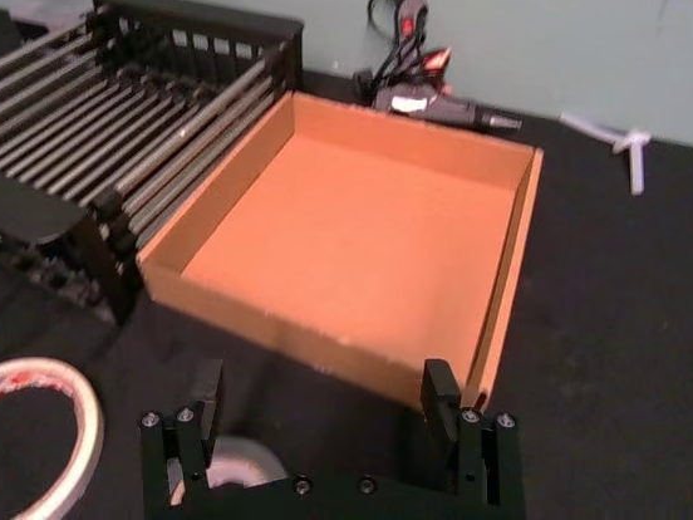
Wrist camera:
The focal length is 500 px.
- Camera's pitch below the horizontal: 48°
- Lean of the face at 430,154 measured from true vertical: 4°
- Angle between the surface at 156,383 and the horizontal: 0°
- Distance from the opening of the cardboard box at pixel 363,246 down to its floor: 1.5 in
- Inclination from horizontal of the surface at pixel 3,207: 2°
